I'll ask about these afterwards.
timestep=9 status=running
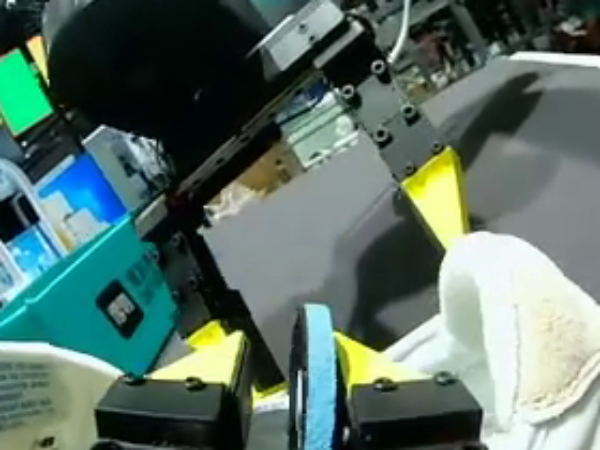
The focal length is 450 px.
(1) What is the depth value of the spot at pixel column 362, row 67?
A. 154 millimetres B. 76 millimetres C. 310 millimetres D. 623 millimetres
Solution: A
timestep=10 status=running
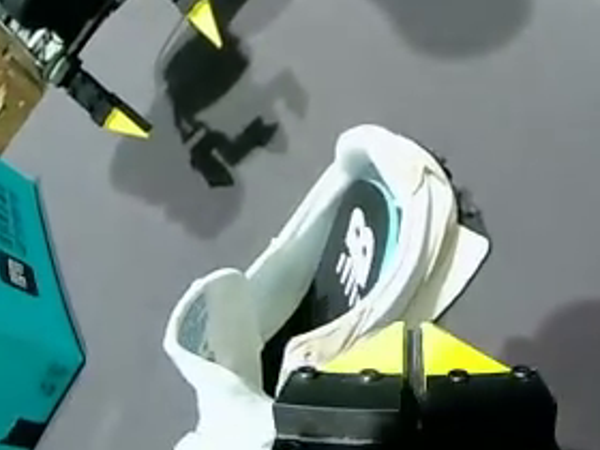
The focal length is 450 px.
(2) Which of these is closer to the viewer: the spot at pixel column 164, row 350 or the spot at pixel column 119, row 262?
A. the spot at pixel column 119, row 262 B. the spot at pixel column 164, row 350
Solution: B
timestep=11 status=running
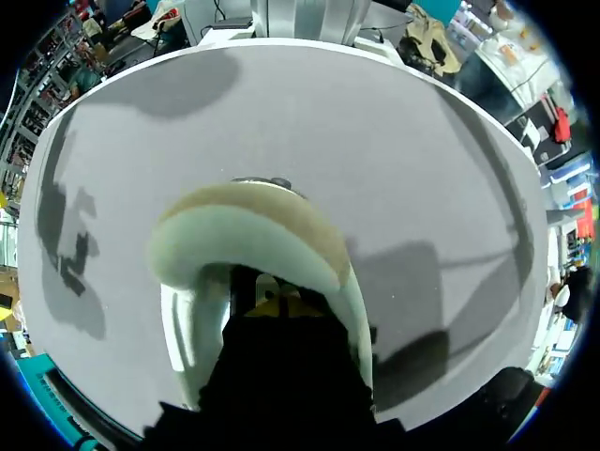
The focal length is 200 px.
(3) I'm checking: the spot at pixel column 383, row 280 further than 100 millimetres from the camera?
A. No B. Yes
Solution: B
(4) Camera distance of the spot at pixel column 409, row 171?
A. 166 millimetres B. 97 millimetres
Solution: A
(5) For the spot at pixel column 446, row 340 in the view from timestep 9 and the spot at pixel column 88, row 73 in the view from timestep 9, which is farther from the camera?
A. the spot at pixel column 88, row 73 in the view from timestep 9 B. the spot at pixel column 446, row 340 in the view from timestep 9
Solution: A
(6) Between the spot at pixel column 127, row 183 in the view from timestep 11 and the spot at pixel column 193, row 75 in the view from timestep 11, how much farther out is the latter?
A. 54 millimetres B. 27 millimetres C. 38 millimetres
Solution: B
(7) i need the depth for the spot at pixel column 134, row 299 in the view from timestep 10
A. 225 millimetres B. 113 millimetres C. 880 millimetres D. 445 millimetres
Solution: D
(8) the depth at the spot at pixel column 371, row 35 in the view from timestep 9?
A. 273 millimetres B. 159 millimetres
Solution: B
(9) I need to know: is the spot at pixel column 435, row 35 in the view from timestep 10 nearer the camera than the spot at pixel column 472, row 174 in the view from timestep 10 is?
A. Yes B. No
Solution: B
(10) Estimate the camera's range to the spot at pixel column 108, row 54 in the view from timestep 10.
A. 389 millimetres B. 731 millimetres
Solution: B
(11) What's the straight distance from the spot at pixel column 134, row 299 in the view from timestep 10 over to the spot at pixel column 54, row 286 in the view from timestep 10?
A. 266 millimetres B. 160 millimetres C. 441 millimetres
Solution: B
